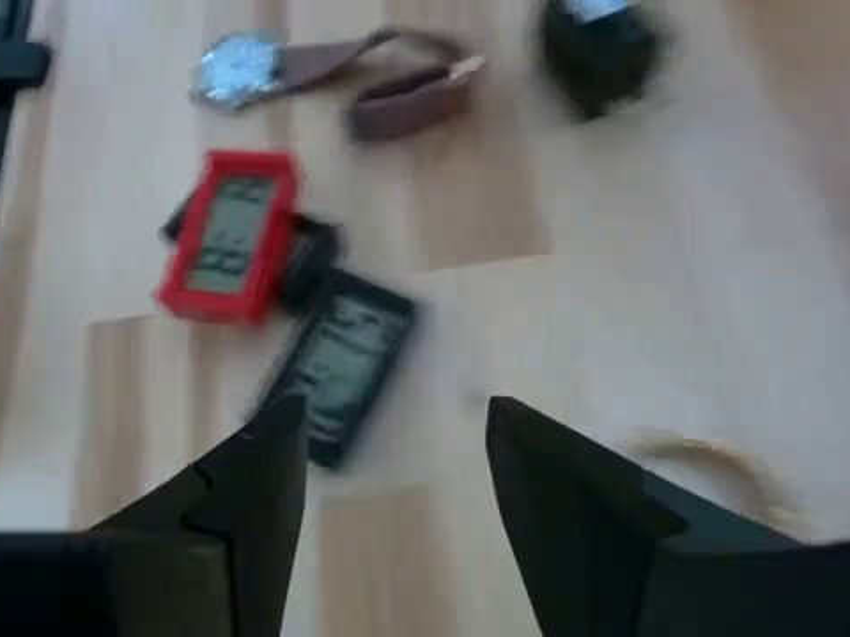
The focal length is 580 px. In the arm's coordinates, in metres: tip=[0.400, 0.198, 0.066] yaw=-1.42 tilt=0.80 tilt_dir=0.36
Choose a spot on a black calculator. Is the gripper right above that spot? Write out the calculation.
Black calculator: at (342, 361)
Where the gripper would land: (428, 477)
Offset right in the picture ≈ -0.025 m
Offset up in the picture ≈ 0.036 m
Picture right, in the arm's axes = (cos(yaw), sin(yaw)) = (cos(-1.42), sin(-1.42)) = (0.150, -0.989)
Picture up, in the arm's axes = (-sin(yaw), cos(yaw)) = (0.989, 0.150)
Move = offset right × picture right + offset up × picture up = -0.025 × (0.150, -0.989) + 0.036 × (0.989, 0.150) = (0.032, 0.030) m
Goal = tip + move = (0.400, 0.198) + (0.032, 0.030) = (0.432, 0.228) m
Length of the move = √(0.032² + 0.030²) = 0.044 m
Lined up (within 0.02 m)? 0.044 ≥ 0.02, so no
